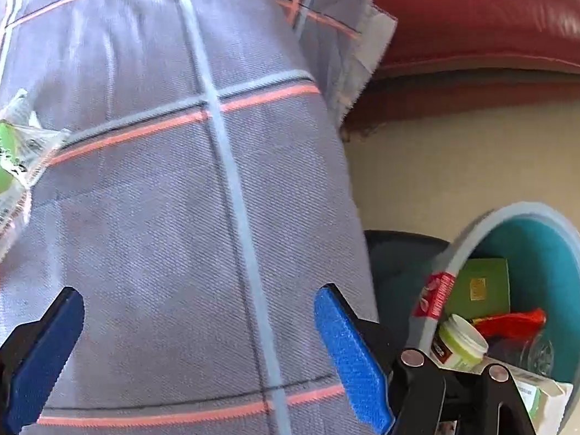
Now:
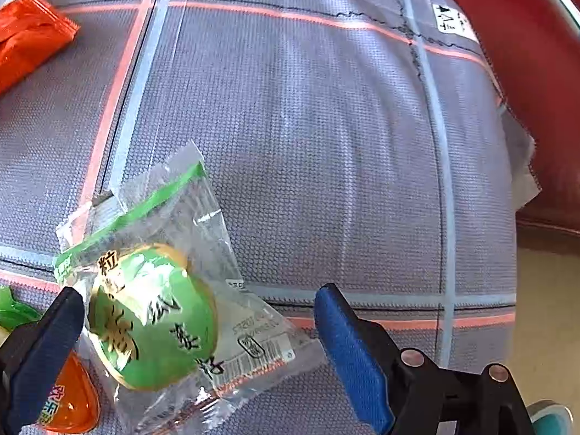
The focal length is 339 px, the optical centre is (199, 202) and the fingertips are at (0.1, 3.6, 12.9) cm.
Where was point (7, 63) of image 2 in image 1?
out of view
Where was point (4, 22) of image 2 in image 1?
out of view
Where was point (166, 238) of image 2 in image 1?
[0, 121]
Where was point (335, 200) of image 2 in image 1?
[102, 74]
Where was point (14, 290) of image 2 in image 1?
out of view
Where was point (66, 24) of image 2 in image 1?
out of view
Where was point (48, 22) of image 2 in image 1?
out of view
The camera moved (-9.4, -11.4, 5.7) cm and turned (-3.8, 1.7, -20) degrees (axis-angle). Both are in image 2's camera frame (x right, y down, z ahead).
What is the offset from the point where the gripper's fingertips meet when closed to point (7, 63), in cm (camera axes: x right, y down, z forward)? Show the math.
In image 1: out of view, so can't triangulate
Estimated depth ≈ 15.4 cm
Right of the camera ≈ -10.6 cm
Down from the camera ≈ -7.7 cm
Offset = (right, down, depth) - fingertips = (-10.6, -7.7, 15.4) - (0.1, 3.6, 12.9) = (-10.7, -11.3, 2.5) cm
Between the fingers? no
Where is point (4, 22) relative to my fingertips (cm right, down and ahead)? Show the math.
In image 1: out of view, so can't triangulate
Estimated depth ≈ 16.2 cm
Right of the camera ≈ -12.0 cm
Down from the camera ≈ -11.1 cm
Offset = (right, down, depth) - fingertips = (-12.0, -11.1, 16.2) - (0.1, 3.6, 12.9) = (-12.1, -14.7, 3.3) cm
Between the fingers? no
